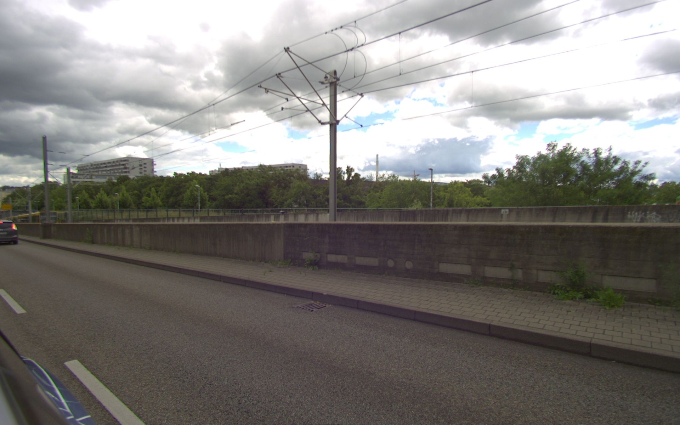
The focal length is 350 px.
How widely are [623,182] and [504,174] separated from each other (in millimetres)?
6988

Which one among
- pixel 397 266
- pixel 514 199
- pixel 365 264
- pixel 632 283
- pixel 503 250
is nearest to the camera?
pixel 632 283

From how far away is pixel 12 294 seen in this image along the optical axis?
7.26 m

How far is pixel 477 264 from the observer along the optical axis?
5.98 m

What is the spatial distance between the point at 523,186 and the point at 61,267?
2413cm

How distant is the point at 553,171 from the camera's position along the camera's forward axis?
2098cm

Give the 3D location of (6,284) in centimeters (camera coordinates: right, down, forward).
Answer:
(-782, 170, 842)

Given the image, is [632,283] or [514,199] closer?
[632,283]

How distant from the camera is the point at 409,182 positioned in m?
47.7

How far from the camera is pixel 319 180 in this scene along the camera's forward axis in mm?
71101

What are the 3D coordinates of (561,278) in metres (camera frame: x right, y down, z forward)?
(3.37, 0.97, 5.25)

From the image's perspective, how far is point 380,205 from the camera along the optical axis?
148 feet

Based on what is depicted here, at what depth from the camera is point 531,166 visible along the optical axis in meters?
25.2

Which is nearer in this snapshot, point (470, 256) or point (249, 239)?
point (470, 256)

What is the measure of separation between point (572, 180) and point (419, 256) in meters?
20.9

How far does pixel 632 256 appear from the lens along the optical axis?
4.75 m

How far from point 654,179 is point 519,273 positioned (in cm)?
2218

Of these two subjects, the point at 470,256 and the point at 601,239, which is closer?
the point at 601,239

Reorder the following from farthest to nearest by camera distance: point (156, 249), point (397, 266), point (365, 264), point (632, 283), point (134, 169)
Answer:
point (134, 169) > point (156, 249) > point (365, 264) > point (397, 266) > point (632, 283)

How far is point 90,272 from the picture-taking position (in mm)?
10223

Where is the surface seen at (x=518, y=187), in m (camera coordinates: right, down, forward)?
(13.93, -1.78, 26.77)

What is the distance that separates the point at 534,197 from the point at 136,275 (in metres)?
22.0

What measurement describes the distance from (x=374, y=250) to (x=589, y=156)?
2243 centimetres
